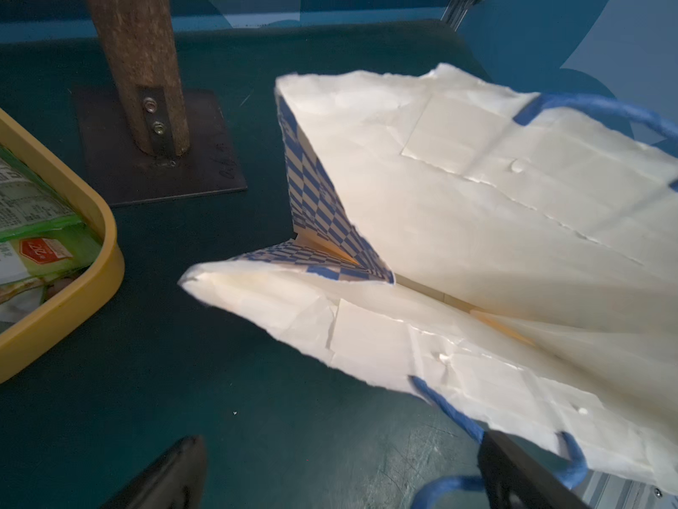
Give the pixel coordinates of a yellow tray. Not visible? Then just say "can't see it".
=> column 104, row 265
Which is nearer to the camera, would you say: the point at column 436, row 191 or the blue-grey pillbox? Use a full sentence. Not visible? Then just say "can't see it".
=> can't see it
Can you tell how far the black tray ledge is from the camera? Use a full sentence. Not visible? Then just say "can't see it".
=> can't see it
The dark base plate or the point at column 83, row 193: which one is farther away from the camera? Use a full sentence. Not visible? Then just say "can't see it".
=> From the camera's viewpoint, the farther of the dark base plate and the point at column 83, row 193 is the dark base plate.
